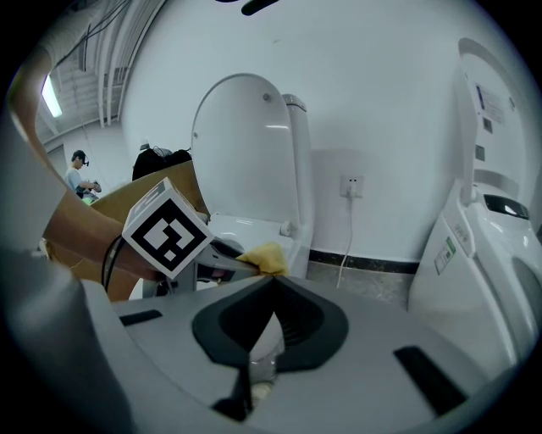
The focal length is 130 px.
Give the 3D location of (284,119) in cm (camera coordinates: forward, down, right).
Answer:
(21.5, -18.4, 1.9)

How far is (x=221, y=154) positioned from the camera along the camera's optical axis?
321 millimetres

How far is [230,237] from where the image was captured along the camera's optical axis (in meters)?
0.344

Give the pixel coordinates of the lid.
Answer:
(246, 144)

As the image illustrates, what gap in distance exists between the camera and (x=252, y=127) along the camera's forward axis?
0.817 feet

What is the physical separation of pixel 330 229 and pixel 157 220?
0.598 meters

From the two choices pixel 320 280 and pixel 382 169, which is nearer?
pixel 382 169

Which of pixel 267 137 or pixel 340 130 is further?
pixel 340 130

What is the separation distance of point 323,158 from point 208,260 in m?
0.475

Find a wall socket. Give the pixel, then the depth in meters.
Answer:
[352, 182], 0.424 meters

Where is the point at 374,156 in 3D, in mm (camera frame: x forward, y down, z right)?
(354, -202, 349)

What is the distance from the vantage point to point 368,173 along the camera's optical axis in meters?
0.389

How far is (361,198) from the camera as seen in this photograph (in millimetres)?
441

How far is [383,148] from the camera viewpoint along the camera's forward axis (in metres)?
0.329

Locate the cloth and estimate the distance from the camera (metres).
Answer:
(264, 258), 0.205 metres

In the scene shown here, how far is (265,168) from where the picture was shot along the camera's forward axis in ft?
0.915

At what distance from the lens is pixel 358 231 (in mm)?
505

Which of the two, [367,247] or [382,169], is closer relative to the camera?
[382,169]

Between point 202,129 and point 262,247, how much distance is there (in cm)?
38.3

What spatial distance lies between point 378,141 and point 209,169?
1.866ft
